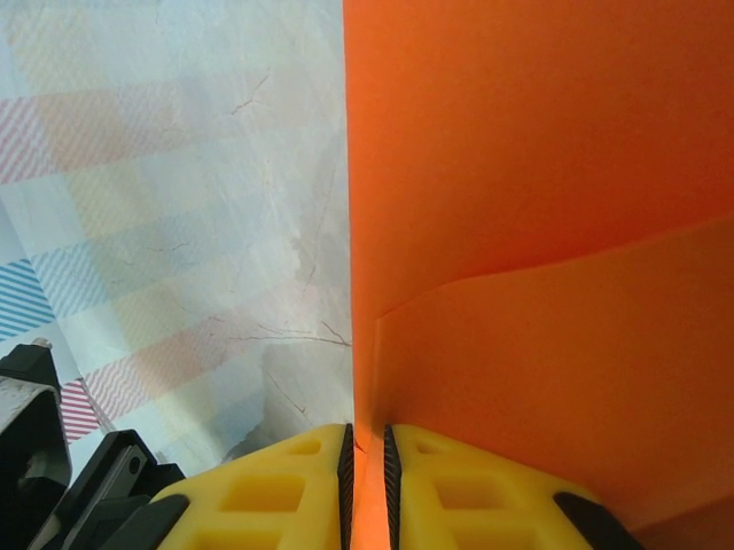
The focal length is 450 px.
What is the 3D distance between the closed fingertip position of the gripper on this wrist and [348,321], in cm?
2.6

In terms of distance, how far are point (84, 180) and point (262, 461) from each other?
18.5 centimetres

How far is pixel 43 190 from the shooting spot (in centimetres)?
28.4

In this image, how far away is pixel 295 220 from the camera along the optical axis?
9.4 centimetres

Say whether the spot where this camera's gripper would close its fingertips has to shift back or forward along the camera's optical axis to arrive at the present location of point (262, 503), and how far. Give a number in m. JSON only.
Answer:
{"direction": "back", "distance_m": 0.023}

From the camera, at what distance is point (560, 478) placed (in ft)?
0.21

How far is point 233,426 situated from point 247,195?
11.1 centimetres

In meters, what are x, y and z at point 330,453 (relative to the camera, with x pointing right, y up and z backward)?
(-0.005, -0.029, -0.074)

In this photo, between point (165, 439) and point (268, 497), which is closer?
point (268, 497)

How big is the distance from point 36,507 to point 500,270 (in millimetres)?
135

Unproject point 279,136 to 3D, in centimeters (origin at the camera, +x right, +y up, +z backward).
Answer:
(-1.6, 2.7, -8.7)

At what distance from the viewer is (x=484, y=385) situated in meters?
0.07

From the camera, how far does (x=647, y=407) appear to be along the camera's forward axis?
5.1 cm

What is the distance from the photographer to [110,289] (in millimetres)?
248

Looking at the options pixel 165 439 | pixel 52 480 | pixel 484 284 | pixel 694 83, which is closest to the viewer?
pixel 694 83

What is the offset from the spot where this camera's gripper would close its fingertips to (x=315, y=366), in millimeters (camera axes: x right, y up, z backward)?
(-13, 13, -18)

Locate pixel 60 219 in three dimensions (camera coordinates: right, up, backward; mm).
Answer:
(-187, 36, -278)

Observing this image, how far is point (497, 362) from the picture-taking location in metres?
0.06

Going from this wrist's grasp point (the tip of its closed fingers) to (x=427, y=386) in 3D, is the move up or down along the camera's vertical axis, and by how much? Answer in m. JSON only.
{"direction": "up", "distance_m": 0.017}

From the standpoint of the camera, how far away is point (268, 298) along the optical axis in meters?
0.12

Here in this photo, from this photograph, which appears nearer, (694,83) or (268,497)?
(694,83)

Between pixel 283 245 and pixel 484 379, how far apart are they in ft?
0.18

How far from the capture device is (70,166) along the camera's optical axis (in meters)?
0.21

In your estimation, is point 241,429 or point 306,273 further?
point 241,429

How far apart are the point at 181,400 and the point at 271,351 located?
0.408ft

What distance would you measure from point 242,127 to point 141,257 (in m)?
0.11

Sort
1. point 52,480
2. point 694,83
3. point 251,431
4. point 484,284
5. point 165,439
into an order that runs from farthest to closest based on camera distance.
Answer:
point 165,439 > point 251,431 > point 52,480 > point 484,284 > point 694,83
